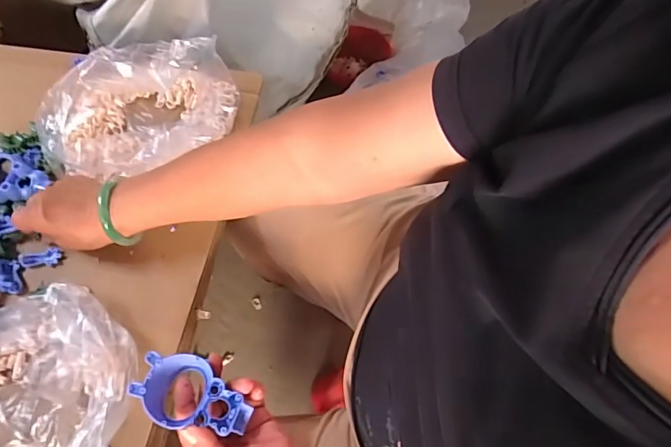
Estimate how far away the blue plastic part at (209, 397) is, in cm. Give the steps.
Edges: (128, 391), (253, 407)
Physical size ~ 11.1 cm
Apparent size = sqrt((253 - 128)**2 + (407 - 391)**2) = 126 px
Focal length ~ 460 px
Distance = focal length * physical size / apparent size = 460 * 11.1 / 126 = 40.5 cm
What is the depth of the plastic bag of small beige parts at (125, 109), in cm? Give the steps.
Edges: (38, 137), (231, 74)
Physical size ~ 23.3 cm
Apparent size = sqrt((231 - 38)**2 + (137 - 74)**2) = 203 px
Distance = focal length * physical size / apparent size = 460 * 23.3 / 203 = 52.8 cm
